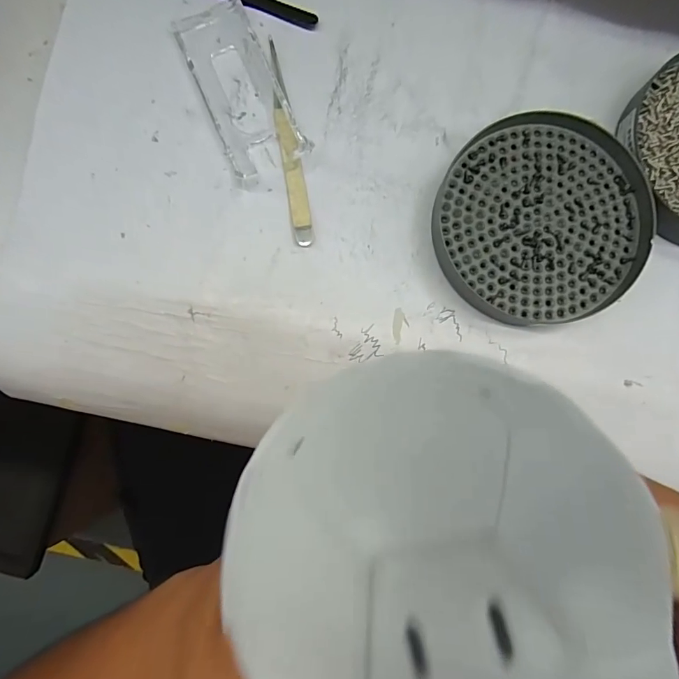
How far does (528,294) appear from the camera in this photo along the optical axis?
0.773ft

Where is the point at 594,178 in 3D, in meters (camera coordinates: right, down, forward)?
(0.143, -0.090, 0.241)

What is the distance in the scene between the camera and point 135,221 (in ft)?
0.820

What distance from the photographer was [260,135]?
0.253m

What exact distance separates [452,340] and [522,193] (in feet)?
0.297

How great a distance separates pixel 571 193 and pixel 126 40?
0.276 m

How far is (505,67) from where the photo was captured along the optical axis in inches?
9.99

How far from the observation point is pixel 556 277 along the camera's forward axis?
236 millimetres

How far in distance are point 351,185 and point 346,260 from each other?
0.045 meters

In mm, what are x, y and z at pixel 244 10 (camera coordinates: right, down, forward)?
(-56, -195, 255)

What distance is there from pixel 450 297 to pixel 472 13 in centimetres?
17.0

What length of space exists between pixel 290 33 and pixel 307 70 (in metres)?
0.025

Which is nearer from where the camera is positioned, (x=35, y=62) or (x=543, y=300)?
(x=543, y=300)

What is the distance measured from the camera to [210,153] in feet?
0.825

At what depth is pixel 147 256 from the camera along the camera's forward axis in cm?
24.5

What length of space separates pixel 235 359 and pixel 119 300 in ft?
0.241

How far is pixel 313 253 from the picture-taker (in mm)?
246

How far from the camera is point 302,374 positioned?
0.784 feet

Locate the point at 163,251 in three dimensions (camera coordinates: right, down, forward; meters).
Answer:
(-0.101, -0.050, 0.246)
